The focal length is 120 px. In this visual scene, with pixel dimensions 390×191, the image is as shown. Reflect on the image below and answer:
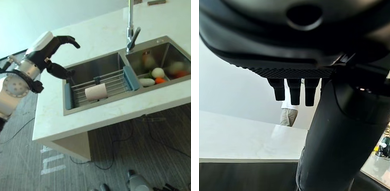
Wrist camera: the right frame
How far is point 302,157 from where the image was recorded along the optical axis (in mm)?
82

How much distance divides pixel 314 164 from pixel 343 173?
0.016 metres

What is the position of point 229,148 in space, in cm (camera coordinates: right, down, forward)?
(-21.0, 17.2, 40.4)

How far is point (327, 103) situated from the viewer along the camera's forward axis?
0.190 feet

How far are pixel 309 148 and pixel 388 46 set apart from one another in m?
0.064

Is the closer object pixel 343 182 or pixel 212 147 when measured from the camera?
pixel 343 182

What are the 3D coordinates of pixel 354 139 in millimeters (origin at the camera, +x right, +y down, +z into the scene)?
(29, 21, 55)

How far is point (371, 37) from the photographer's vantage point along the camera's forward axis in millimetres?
44

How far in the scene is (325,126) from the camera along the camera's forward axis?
0.059 metres

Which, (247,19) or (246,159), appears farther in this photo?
(246,159)

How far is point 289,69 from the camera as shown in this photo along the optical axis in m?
0.068

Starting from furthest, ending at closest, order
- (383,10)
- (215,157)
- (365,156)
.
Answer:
(215,157), (365,156), (383,10)

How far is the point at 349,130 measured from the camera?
0.054 m

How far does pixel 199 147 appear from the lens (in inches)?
14.05

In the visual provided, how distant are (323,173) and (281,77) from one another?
0.068 meters

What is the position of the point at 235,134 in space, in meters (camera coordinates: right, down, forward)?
(-0.245, 0.164, 0.520)

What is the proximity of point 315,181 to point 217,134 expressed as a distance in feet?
1.674

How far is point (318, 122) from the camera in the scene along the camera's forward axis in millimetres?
63

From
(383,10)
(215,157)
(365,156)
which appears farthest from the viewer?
(215,157)

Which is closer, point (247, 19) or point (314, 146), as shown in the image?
point (247, 19)

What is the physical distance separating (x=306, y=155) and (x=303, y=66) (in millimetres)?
53

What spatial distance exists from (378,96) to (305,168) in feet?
0.197

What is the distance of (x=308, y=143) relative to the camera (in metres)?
0.072
